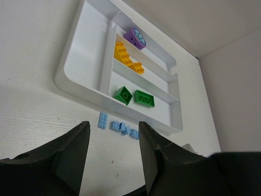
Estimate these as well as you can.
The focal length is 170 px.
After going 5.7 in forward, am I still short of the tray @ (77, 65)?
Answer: yes
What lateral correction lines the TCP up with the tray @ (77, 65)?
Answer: left: 86 mm
